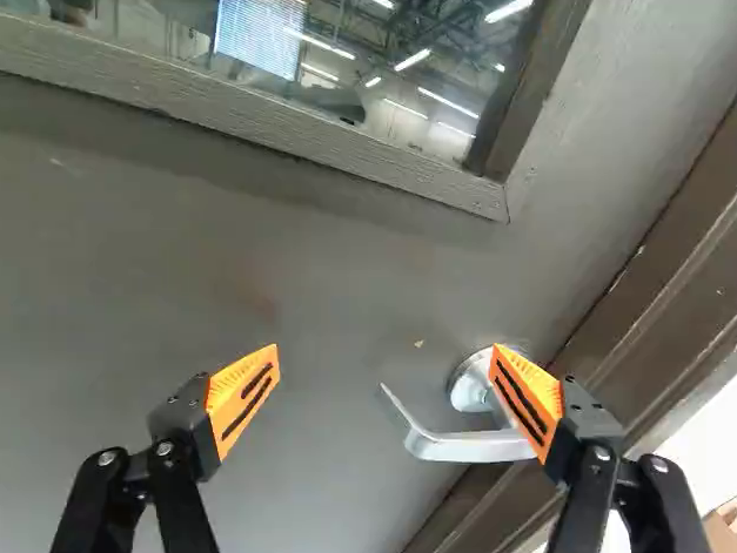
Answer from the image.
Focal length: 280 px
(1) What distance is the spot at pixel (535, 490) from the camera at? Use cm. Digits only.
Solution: 26.2
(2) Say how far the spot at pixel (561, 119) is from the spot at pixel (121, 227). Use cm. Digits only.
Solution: 25.5
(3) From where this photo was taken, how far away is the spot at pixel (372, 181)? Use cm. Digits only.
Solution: 16.3
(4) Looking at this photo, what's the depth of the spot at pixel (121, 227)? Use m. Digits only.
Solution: 0.152
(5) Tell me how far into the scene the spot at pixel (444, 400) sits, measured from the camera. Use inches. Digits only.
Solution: 10.5
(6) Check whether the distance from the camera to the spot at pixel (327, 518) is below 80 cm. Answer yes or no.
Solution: yes
